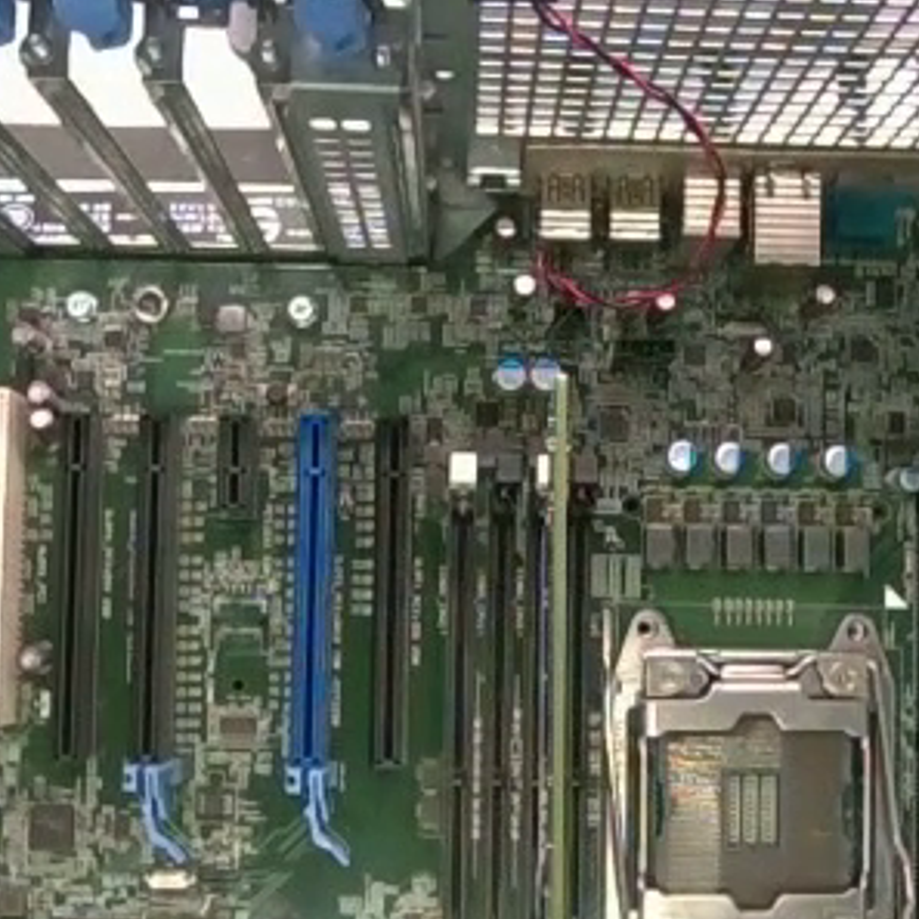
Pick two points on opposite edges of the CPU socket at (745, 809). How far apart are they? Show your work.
True size ~ 7.6 cm
Edges: (611, 809), (898, 809)
Size in the image = 898 - 611 = 287 px
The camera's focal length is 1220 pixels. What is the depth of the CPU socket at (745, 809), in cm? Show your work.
Depth = focal length * true size / size in the image = 1220 * 7.6 / 287 = 32.3 cm
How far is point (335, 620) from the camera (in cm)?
31.8
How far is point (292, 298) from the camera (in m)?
0.324
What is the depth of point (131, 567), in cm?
31.8
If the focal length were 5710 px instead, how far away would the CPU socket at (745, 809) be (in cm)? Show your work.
Depth = focal length * true size / size in the image = 5710 * 7.6 / 287 = 151.2 cm
